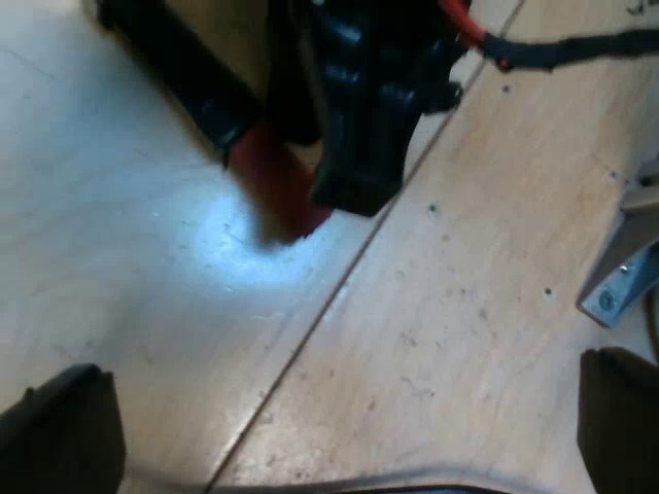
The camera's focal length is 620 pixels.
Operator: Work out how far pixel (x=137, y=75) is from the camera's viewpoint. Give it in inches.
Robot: 10 inches
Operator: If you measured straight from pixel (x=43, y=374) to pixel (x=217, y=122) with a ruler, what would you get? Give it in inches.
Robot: 5 inches
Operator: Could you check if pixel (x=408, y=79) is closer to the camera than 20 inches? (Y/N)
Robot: Y
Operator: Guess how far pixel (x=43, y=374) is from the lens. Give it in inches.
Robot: 10 inches
